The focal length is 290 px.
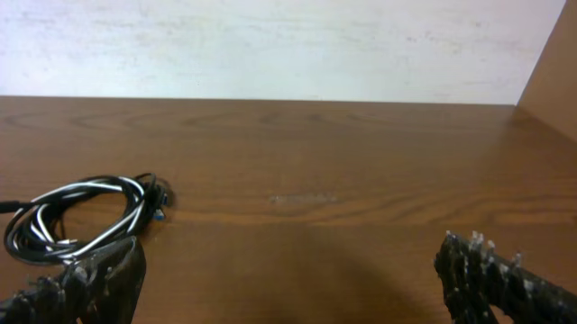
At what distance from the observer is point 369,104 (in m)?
0.61

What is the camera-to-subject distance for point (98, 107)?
1.829 ft

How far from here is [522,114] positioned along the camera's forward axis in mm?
603

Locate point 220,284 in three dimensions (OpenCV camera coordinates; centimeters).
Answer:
(-6.0, 11.4, 26.7)

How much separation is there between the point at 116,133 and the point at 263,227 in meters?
0.32

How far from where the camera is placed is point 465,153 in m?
0.47

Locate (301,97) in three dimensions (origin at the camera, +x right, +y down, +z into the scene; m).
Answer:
(0.033, -0.132, 0.615)

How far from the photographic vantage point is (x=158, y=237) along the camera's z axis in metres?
0.31

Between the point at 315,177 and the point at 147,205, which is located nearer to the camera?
the point at 147,205

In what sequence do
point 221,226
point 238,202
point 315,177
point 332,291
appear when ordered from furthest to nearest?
point 315,177, point 238,202, point 221,226, point 332,291

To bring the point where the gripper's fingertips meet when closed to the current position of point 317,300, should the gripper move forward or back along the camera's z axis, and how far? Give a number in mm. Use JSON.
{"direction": "forward", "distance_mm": 163}

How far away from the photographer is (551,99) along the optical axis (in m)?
0.56

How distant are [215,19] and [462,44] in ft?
1.57

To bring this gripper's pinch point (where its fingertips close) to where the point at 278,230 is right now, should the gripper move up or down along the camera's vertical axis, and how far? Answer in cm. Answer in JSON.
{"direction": "down", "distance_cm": 4.2}

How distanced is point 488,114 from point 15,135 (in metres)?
0.86

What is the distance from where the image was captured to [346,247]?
30.8 cm

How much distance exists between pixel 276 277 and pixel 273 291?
14 millimetres

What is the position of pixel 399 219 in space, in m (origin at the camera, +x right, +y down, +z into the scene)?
(0.134, 0.069, 0.343)

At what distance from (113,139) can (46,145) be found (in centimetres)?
9.4

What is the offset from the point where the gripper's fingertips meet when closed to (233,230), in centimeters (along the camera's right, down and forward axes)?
(-5.6, 4.2, 22.5)

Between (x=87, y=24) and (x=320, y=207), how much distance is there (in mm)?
527

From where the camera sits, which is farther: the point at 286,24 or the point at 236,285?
the point at 286,24

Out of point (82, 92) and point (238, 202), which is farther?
point (82, 92)

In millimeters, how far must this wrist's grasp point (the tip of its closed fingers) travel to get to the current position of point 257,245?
219

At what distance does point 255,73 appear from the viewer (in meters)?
0.58

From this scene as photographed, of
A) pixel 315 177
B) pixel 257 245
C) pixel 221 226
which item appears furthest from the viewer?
pixel 315 177

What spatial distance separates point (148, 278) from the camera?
0.27 m
